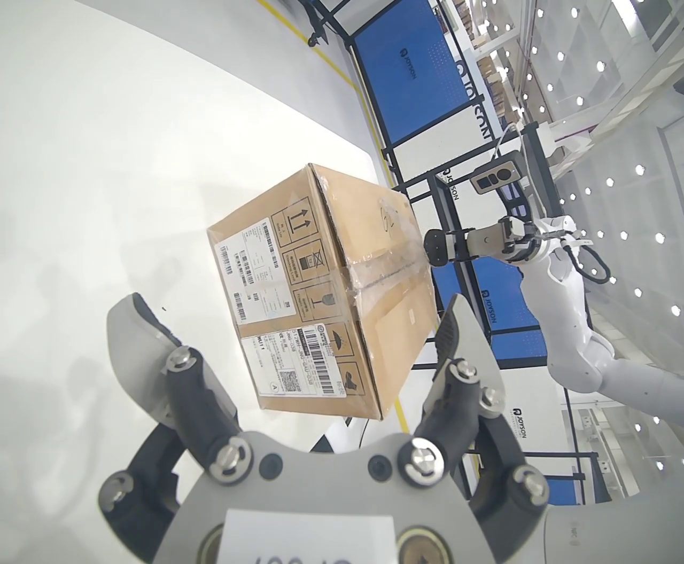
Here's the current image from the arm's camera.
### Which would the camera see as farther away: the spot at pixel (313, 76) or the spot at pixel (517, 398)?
spot at pixel (517, 398)

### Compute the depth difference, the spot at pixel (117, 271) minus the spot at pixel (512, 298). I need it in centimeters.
-248

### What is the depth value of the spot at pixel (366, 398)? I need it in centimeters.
23

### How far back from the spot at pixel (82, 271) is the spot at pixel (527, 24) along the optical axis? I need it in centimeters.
300

